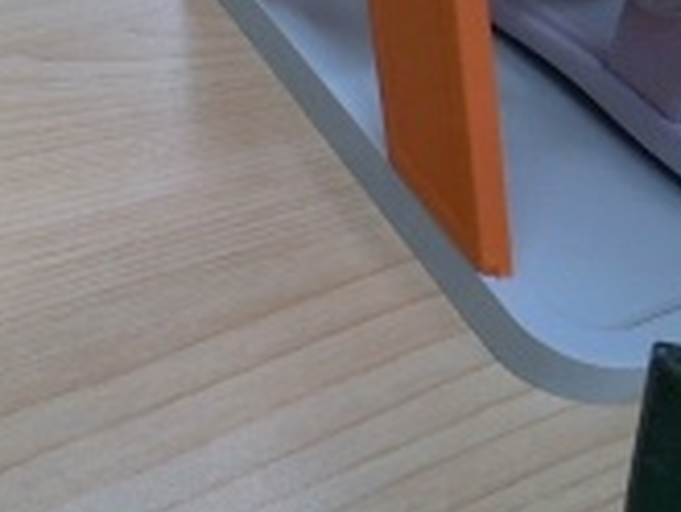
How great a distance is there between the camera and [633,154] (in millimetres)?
230

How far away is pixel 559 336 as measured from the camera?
0.183m

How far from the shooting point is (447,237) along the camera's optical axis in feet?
0.643

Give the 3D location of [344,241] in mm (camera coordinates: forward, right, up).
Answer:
(206, 0, 3)

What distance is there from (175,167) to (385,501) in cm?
9.4

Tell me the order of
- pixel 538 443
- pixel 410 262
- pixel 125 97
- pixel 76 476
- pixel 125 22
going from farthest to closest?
pixel 125 22 → pixel 125 97 → pixel 410 262 → pixel 538 443 → pixel 76 476

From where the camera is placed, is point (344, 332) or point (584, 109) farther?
point (584, 109)

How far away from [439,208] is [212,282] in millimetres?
50

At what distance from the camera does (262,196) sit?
0.690 ft

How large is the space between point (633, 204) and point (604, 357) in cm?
4.9

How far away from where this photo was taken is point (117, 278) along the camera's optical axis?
0.611 feet

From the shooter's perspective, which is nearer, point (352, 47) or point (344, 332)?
point (344, 332)

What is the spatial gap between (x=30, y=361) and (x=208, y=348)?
0.117 feet

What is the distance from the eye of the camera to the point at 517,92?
9.44 inches

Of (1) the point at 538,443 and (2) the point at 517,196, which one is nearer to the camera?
(1) the point at 538,443

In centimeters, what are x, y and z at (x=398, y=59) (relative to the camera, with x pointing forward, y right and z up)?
(19.3, 1.1, 4.0)

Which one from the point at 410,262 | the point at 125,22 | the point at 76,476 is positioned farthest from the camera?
the point at 125,22

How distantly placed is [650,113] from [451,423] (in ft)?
0.292

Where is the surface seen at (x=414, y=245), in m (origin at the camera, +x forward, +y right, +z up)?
(0.206, 0.016, 0.002)

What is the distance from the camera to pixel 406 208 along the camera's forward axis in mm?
206

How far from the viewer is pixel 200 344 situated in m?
0.179

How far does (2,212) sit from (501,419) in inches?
4.53

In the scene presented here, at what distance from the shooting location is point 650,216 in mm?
216
